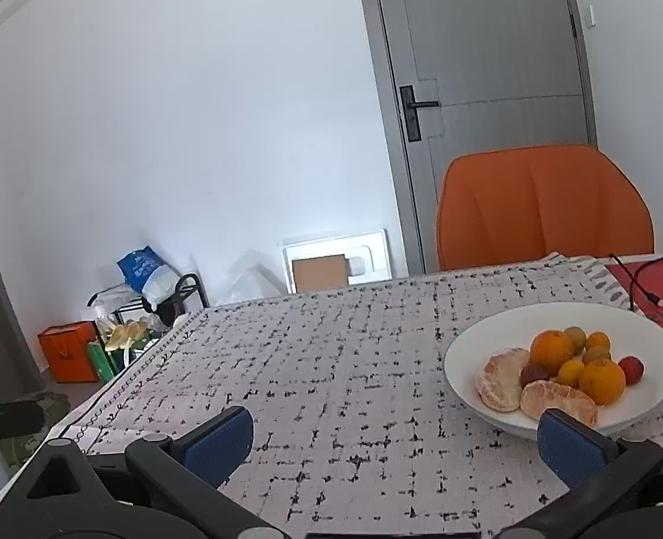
[request] Judging by depth only, is the grey door at pixel (494, 77) nearer to the viewer than the patterned tablecloth at pixel (357, 388)?
(A) No
(B) Yes
[reply] A
[request] Distance of the spot at pixel (92, 475) from the lens?
(A) 1.3 cm
(B) 6.9 cm
(C) 2.3 cm
(D) 4.0 cm
[reply] B
[request] For my depth test, please say which of the orange chair at pixel (545, 209) and the white plate at pixel (655, 352) is the farther object.
(A) the white plate
(B) the orange chair
[reply] B
[request] What is the distance between the camera and the spot at pixel (416, 171)?
(A) 180.0 cm
(B) 98.3 cm
[reply] A
[request] The spot at pixel (355, 311) or the spot at pixel (536, 133): which one is farther away from the camera?
(A) the spot at pixel (355, 311)
(B) the spot at pixel (536, 133)
[reply] B
[request] What's the distance from my viewpoint to the spot at pixel (225, 373)?
(A) 51.0 cm
(B) 74.9 cm
[reply] A
[request] What is the distance between the camera and the spot at pixel (576, 80)?
(A) 153.6 cm
(B) 290.3 cm
(C) 81.3 cm
[reply] A
